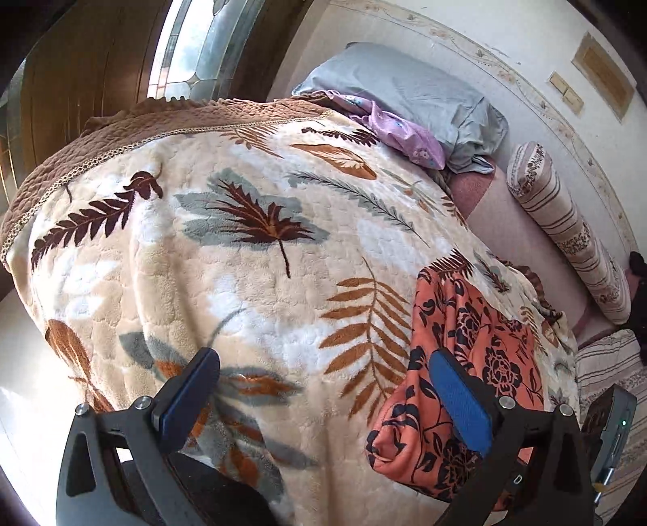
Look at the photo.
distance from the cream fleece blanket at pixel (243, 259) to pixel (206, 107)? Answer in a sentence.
Between the cream fleece blanket at pixel (243, 259) and pixel (206, 107), the distance is 384 mm.

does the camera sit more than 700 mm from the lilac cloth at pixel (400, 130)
no

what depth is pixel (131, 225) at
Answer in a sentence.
Pixel (131, 225) appears at a camera distance of 153 mm.

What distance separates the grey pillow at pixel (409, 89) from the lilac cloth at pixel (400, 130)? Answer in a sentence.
The estimated distance from the lilac cloth at pixel (400, 130) to the grey pillow at pixel (409, 89) is 219 mm.

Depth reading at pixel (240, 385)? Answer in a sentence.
Judging by eye, pixel (240, 385) is 136 mm from the camera.

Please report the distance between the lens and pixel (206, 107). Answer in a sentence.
Relative to the camera, pixel (206, 107) sits at a depth of 356 mm.

